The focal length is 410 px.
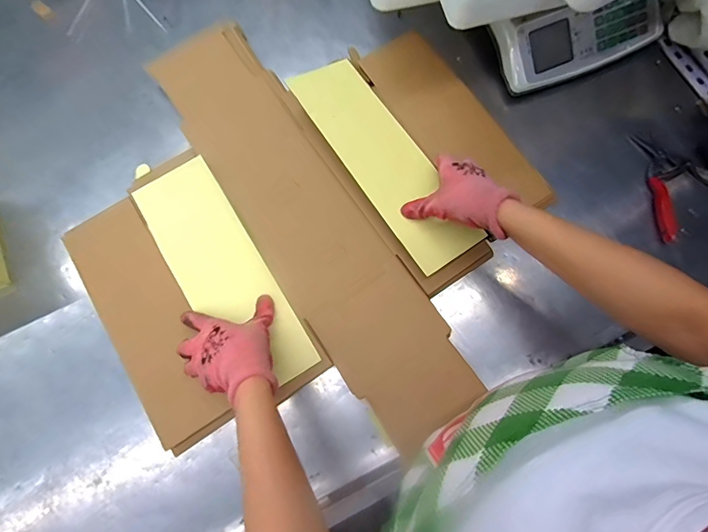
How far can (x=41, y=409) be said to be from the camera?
21.21 inches

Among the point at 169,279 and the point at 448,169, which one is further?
the point at 169,279

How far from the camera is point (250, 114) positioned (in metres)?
0.577

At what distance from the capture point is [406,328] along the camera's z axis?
1.604ft

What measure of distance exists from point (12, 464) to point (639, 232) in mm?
846

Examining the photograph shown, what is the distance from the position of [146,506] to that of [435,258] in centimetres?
45.3

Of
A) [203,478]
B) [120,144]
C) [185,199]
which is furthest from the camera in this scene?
[120,144]

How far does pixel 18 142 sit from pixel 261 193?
0.397m

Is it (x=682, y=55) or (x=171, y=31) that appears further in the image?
(x=171, y=31)

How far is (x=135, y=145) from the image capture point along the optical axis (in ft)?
2.021

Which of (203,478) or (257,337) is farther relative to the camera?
(203,478)

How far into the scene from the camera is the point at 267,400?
0.381 metres

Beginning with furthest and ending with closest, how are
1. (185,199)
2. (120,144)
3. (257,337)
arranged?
(120,144)
(185,199)
(257,337)

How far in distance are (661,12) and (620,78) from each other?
0.098 meters

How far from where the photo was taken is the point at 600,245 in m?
0.351

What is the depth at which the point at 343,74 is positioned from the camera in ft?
1.844

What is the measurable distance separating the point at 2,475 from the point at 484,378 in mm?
605

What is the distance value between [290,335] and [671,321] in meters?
0.381

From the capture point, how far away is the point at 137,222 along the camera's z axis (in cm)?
54.5

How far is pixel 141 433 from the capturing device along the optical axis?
0.514 metres

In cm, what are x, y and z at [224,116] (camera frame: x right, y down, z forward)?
(-18.2, -20.9, 57.6)

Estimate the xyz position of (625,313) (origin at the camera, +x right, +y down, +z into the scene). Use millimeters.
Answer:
(235, 42, 344)

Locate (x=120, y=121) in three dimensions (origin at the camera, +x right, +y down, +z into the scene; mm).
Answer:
(-354, -218, 629)
